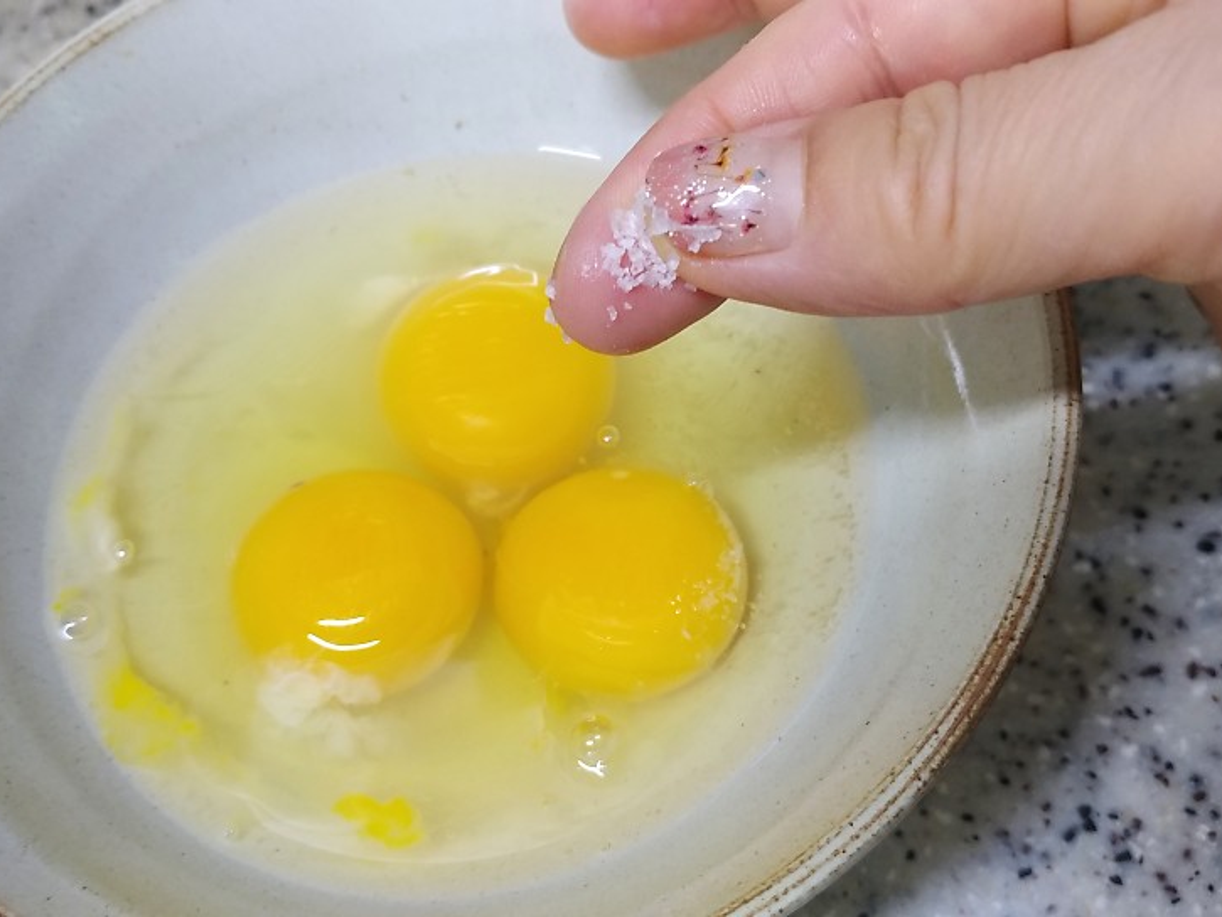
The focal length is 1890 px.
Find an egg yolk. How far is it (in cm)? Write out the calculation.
Position in the image: (619, 580)
Edge pixels: (498, 580), (744, 584)
Size in the image = √((744 - 498)² + (584 - 580)²) = 246 px
True size ≈ 3.5 cm
Depth = focal length × true size / size in the image = 1890 × 3.5 / 246 = 26.9 cm
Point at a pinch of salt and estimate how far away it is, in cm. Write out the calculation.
Position in the image: (639, 246)
Edge pixels: (637, 193), (641, 285)
Size in the image = √((641 - 637)² + (285 - 193)²) = 92 px
True size ≈ 1.2 cm
Depth = focal length × true size / size in the image = 1890 × 1.2 / 92 = 24.7 cm
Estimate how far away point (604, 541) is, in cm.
27.1
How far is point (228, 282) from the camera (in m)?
0.317
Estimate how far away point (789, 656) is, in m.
0.265
